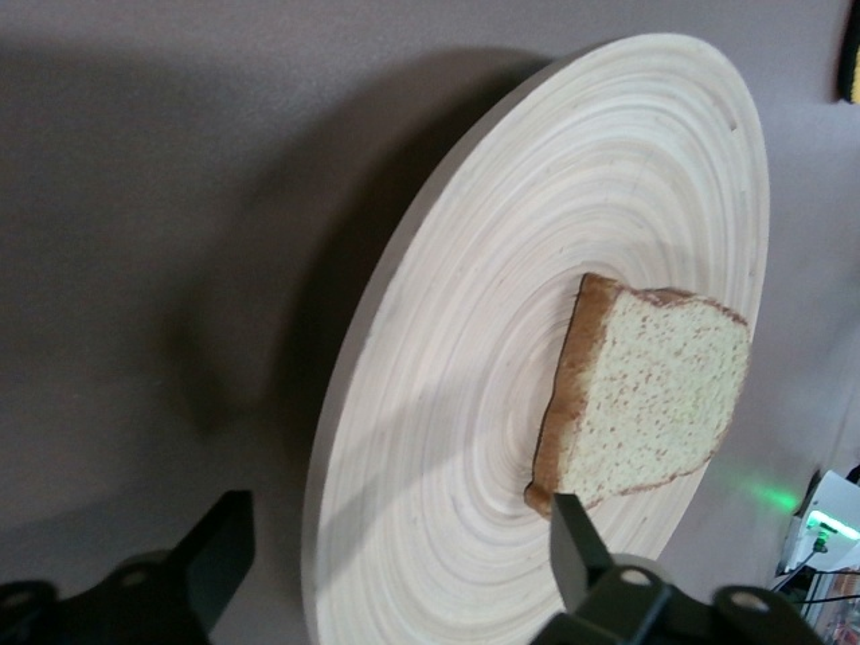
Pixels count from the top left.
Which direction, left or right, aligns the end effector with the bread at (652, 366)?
right
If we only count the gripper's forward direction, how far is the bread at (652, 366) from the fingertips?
4 in
